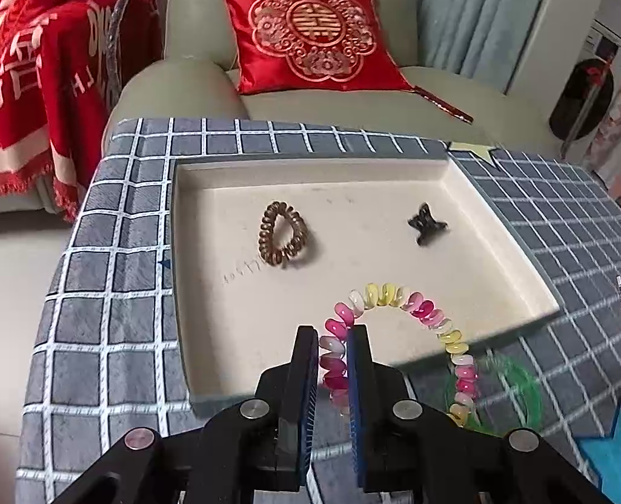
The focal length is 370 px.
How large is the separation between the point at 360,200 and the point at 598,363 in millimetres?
284

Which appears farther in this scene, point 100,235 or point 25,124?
point 25,124

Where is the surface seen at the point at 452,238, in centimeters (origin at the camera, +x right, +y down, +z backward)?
(13.6, -1.3, -34.0)

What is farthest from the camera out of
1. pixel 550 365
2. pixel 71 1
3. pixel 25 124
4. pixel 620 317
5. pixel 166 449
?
pixel 71 1

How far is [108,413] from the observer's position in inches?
7.41

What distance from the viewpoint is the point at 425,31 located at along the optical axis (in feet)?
3.704

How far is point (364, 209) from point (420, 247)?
0.064 meters

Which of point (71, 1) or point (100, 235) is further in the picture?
point (71, 1)

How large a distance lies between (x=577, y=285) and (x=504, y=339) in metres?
0.164

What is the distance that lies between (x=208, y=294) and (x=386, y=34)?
1032 mm

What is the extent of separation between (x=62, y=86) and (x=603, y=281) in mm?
945

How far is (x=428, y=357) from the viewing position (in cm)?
21.2

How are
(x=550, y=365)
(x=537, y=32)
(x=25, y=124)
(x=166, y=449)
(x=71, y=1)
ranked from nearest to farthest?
(x=166, y=449), (x=550, y=365), (x=25, y=124), (x=71, y=1), (x=537, y=32)

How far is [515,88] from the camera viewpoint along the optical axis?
978 mm

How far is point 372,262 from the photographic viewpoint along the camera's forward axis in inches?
11.84

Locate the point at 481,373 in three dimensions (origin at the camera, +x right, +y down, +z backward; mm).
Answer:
(125, 91, -246)

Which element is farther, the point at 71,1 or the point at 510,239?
the point at 71,1

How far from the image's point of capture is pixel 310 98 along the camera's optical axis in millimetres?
728

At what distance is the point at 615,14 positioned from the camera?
1.021m

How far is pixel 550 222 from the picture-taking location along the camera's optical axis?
400mm

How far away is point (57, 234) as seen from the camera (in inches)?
36.00

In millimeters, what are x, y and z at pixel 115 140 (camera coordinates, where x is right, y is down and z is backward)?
(-219, -122, -363)
